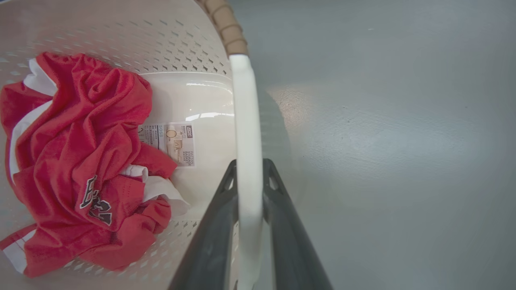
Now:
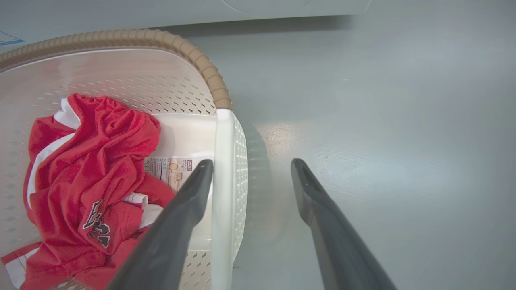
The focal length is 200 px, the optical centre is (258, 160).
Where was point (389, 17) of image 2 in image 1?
out of view
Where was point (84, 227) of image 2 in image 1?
[81, 206]
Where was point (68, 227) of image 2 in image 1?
[63, 207]
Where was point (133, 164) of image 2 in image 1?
[126, 133]
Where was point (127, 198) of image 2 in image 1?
[125, 171]
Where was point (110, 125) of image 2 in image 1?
[93, 88]
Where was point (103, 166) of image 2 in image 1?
[92, 138]
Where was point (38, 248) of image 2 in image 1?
[35, 230]
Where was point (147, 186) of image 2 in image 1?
[145, 157]
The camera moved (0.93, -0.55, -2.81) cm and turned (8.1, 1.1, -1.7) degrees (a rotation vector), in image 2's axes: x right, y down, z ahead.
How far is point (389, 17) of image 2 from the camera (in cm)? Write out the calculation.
Match in image 1: out of view, so can't triangulate
Depth ≈ 25.2 cm
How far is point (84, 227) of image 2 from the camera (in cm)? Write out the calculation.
Match in image 1: (81, 206)
Lens distortion: small
Without the rotation = (81, 206) rotated by (-8.1, -1.1, 1.7) degrees = (64, 232)
Disparity in x = 64 − 84 = -20 px
Pixels from centre = 64 − 258 = -194 px
Depth = (focal length × move right − pixels from centre × move ahead) / disparity = (200 × 0.93 − (-194) × (-2.81)) / (-20) = (186 − 545.14) / (-20) = -359.14 / (-20) = 18.0 cm
